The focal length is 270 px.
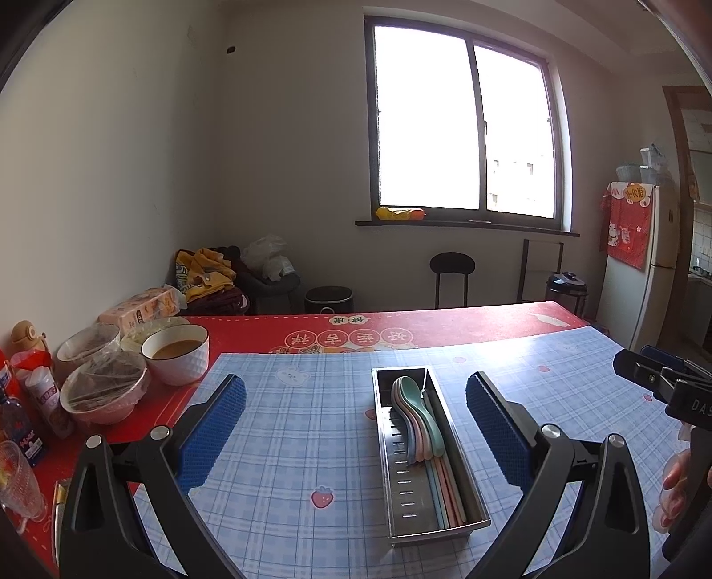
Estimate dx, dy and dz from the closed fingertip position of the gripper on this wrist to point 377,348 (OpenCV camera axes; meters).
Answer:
(0.049, 0.076, 0.437)

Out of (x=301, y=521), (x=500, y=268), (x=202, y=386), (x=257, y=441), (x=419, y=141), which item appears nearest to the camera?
(x=301, y=521)

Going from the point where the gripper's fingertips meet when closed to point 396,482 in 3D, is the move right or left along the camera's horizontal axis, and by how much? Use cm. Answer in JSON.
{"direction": "right", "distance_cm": 5.0}

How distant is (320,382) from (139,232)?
31.87 inches

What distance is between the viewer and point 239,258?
1174mm

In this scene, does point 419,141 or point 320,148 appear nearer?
point 320,148

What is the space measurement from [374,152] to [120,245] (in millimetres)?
1262

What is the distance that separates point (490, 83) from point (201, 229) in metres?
1.97

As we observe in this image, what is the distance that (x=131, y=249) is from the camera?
0.67 m

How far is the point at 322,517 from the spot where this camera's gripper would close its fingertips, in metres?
0.22

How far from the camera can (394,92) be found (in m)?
1.26

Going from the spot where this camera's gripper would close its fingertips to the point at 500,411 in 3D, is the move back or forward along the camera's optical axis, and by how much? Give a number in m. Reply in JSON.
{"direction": "back", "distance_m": 0.053}

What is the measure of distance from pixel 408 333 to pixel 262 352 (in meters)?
0.33

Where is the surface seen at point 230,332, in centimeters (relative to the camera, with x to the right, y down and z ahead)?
(-31.0, 9.3, 63.8)

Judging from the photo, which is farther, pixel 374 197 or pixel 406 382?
pixel 374 197

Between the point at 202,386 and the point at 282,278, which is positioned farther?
the point at 282,278

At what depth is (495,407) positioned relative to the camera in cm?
8.1

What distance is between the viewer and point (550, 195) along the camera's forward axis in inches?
58.90

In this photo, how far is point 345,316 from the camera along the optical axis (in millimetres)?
732

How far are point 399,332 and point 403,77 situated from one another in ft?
4.98

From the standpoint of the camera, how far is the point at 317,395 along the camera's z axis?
0.42 m

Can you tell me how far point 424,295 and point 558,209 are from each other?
124.0 cm

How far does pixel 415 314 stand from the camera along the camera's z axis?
72.7cm

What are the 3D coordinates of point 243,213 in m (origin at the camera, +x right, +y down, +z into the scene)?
(-0.576, -0.434, 1.308)

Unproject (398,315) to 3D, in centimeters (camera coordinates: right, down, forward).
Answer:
(12.0, 5.2, 73.0)

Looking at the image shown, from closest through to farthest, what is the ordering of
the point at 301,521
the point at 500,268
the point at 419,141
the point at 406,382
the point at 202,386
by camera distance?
the point at 301,521 < the point at 406,382 < the point at 202,386 < the point at 419,141 < the point at 500,268

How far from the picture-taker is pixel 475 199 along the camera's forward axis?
1.49m
